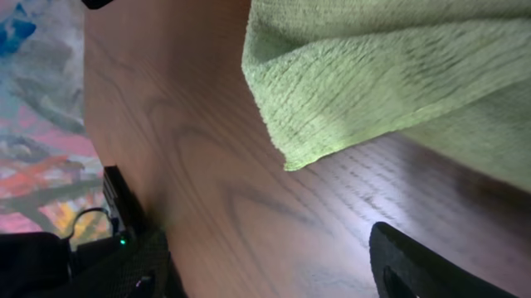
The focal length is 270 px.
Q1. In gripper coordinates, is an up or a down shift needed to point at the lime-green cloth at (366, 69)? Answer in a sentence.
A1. In the tool frame, the vertical direction toward the lime-green cloth at (366, 69) is up.

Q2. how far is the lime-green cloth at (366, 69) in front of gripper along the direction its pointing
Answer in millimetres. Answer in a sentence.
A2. Ignoring sideways offset, the lime-green cloth at (366, 69) is ahead of the fingertips along the gripper's pointing direction by 34 millimetres.

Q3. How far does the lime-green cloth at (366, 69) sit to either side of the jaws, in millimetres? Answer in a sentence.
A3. The arm's lateral step to align the jaws with the lime-green cloth at (366, 69) is 39 millimetres right.

